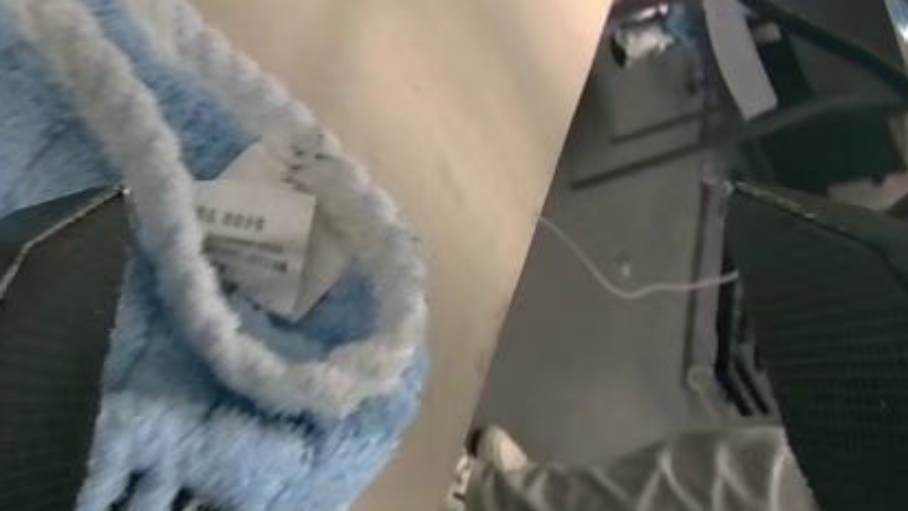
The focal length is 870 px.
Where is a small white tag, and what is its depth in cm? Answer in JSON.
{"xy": [254, 221], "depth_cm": 12.3}
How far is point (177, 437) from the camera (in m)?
0.099
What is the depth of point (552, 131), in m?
0.302
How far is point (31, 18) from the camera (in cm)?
11.0
